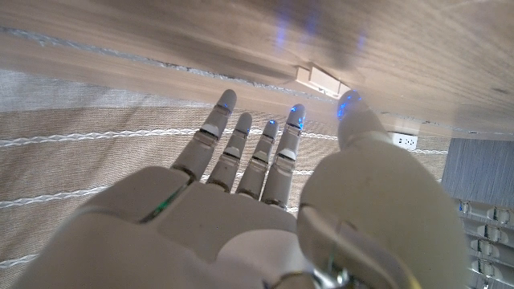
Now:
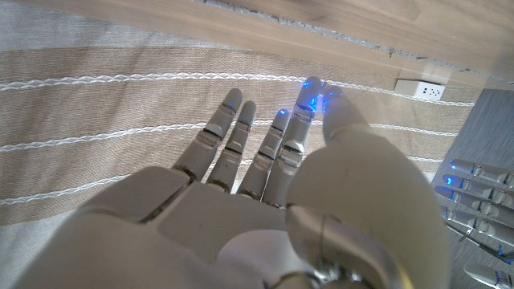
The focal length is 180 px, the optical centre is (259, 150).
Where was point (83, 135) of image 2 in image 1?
[59, 192]
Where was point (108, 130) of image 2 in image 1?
[87, 186]
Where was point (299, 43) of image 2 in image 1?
[278, 102]
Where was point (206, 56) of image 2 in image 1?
[196, 114]
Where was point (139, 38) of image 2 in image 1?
[133, 100]
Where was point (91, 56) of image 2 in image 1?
[85, 116]
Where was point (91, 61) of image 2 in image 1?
[84, 120]
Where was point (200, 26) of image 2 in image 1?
[189, 90]
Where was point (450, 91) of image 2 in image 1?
[423, 140]
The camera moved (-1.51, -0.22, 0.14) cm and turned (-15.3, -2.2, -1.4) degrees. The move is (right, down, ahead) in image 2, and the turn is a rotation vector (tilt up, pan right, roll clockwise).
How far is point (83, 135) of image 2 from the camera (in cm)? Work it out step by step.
In image 1: (59, 192)
Lens distortion: small
Corrected for the turn = (59, 192) rotated by (15.3, 2.2, 1.4) degrees = (77, 138)
Shift in x = 77 - 83 = -6 px, too small to triangulate
Estimated depth ≈ 38.4 cm
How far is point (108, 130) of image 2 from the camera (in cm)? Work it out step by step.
In image 1: (87, 186)
Lens distortion: small
Corrected for the turn = (87, 186) rotated by (15.3, 2.2, 1.4) degrees = (102, 133)
Shift in x = 102 - 108 = -6 px, too small to triangulate
Estimated depth ≈ 39.3 cm
